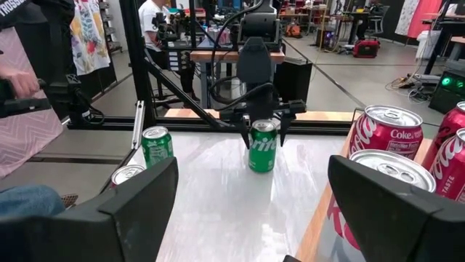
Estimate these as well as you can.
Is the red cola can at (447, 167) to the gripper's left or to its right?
Right.

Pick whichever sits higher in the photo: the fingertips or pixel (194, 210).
The fingertips.

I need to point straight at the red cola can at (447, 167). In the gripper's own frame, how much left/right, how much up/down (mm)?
Right 193 mm / down 54 mm.

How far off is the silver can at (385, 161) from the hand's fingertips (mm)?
130 mm.

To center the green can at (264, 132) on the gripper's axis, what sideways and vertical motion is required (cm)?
Right 5.7 cm / down 13.1 cm.

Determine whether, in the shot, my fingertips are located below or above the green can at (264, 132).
Below.

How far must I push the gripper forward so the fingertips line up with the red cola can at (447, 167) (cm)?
10.0 cm.

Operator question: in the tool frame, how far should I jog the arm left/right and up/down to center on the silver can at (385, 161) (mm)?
Right 108 mm / down 29 mm.

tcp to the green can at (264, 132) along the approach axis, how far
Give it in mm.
401 mm.

